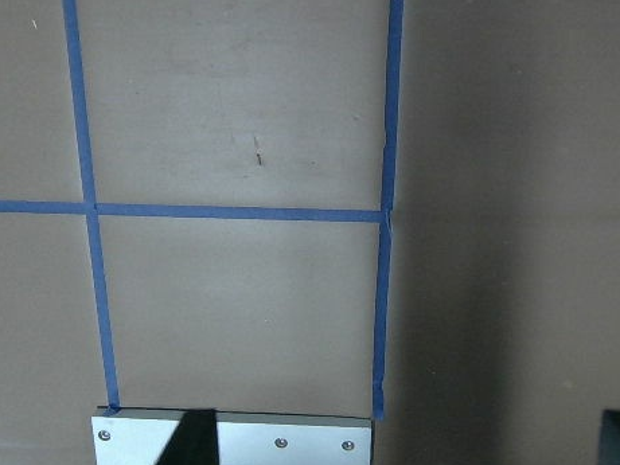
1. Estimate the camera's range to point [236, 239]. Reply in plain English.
Somewhere near 51.6 cm.
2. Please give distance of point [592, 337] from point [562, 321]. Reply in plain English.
About 3.0 cm apart.
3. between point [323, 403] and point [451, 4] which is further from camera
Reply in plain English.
Farther: point [323, 403]
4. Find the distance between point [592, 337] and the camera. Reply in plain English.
Point [592, 337] sits about 51.3 cm away.
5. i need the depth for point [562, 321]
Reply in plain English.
Somewhere near 51.1 cm.
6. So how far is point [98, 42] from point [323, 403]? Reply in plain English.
I get 34.7 cm.
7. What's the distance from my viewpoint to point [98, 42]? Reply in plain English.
Close to 47.6 cm.
